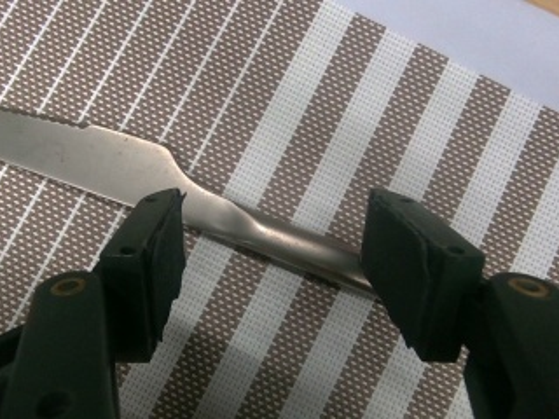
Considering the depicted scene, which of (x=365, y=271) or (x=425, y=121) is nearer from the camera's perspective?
(x=365, y=271)

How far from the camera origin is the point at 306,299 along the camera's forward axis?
11.6cm

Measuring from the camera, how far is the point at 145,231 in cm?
7.3

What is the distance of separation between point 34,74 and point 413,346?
129mm

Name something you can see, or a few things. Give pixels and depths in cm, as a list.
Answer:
- striped placemat (414,112): 12.6 cm
- knife (91,161): 11.1 cm

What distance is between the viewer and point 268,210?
11.7 cm

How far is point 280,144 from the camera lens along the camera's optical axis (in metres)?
0.119

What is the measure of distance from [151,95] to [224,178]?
3.5 cm

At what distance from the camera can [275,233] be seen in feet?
0.368

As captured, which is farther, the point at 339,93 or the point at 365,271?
the point at 339,93

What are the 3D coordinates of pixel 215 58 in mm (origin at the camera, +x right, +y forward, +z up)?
(-20, 119, 48)

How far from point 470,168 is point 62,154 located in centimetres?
12.8

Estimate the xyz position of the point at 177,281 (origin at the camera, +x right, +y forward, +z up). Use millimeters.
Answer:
(-24, 88, -17)

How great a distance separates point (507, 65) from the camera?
0.431 feet

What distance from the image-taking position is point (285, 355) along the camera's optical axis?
0.372 ft

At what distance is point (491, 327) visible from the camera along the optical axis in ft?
0.214

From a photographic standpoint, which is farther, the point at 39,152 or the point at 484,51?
the point at 484,51

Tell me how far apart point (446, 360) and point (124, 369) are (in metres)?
0.085
